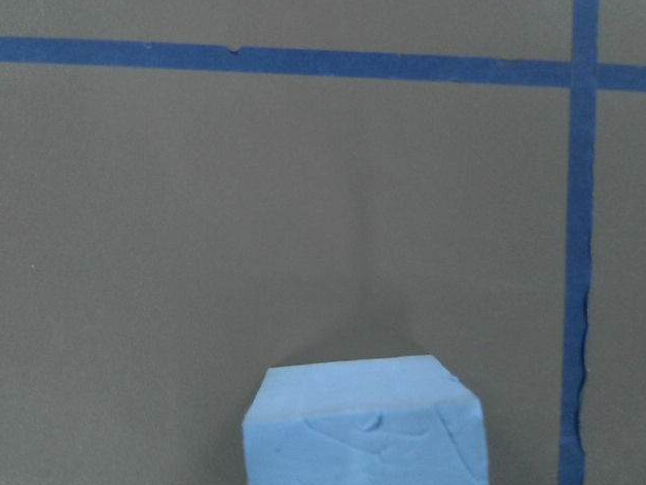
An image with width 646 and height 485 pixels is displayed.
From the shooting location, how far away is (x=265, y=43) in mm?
180

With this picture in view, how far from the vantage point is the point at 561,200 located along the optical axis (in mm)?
179

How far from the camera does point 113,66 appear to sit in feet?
0.591

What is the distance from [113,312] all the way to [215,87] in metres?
0.093

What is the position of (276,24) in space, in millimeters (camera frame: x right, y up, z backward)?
(-18, 82, -180)

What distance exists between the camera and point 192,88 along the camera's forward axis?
0.591ft

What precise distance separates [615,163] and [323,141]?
11.0 cm

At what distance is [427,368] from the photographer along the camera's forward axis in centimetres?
15.9

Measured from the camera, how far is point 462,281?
0.589 feet

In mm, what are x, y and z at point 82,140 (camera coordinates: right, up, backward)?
(-91, 38, -180)

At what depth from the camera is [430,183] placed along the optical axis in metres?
0.180

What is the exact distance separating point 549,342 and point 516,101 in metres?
0.091

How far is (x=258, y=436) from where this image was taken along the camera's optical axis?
0.398 ft

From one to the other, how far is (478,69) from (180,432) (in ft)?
0.581

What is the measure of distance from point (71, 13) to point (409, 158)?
13.9cm

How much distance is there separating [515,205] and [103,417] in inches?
6.89

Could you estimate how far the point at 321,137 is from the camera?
0.590 ft

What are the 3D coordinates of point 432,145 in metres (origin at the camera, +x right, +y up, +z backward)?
(0.041, 0.036, -0.180)
